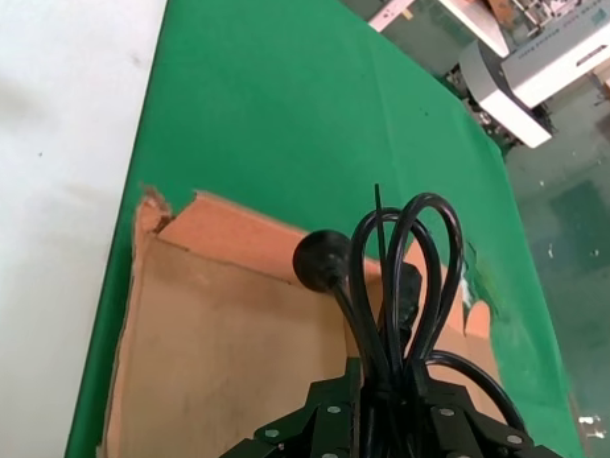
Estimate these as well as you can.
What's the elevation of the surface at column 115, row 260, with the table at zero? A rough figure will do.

0 centimeters

